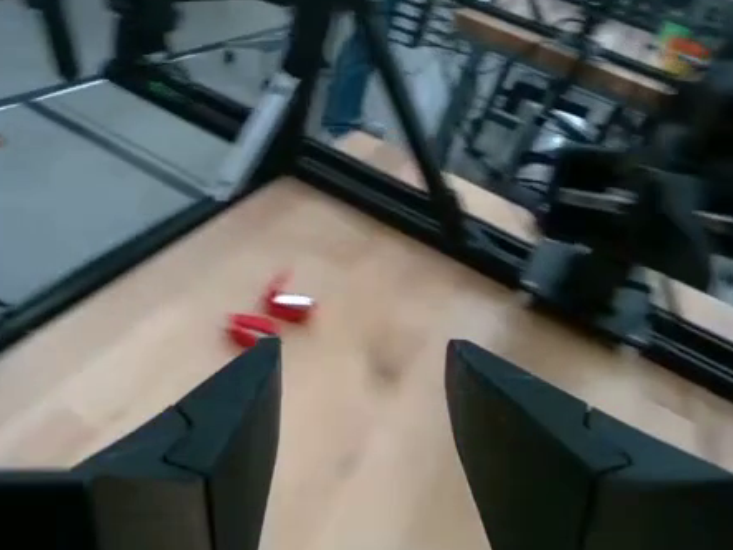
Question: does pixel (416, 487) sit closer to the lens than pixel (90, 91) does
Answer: yes

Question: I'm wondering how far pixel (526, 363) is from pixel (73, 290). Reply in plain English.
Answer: Straight line: 38.2 cm.

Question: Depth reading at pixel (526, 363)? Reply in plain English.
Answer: I'd say 48.9 cm.

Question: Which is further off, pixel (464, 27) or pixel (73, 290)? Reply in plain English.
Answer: Farther: pixel (464, 27)

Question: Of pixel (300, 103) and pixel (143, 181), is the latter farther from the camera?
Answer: yes

